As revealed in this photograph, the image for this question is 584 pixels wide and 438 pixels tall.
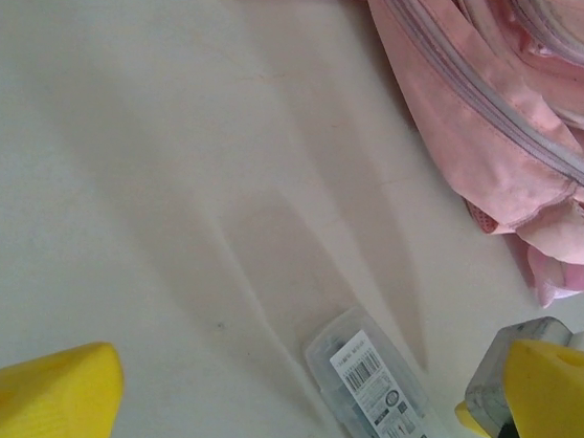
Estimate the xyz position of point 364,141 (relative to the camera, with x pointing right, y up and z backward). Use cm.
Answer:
(4.5, 4.7, -25.1)

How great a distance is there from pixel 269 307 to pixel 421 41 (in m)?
0.168

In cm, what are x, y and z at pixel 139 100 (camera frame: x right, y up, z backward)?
(-7.3, 5.7, -19.9)

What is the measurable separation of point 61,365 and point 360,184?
190 millimetres

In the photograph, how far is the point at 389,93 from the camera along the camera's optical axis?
26.6 centimetres

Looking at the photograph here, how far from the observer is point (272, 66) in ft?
0.763

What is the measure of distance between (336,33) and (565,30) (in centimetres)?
12.9

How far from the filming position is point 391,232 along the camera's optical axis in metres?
0.249

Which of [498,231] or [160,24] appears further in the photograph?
[498,231]

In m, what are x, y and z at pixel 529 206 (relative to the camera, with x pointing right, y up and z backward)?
(0.144, 0.007, -0.245)

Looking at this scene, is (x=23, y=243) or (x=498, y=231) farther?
(x=498, y=231)

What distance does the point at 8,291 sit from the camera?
0.167 m

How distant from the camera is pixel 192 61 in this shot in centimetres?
21.3

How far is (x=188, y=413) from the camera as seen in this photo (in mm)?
187

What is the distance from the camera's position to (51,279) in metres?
0.173

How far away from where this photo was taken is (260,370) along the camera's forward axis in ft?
0.665

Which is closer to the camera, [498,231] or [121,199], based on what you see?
[121,199]

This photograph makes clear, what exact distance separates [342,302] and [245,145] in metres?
0.100

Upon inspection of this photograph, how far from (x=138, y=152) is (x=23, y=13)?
7.8 cm

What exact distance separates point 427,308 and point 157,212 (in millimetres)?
167

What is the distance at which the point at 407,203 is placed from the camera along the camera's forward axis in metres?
0.257
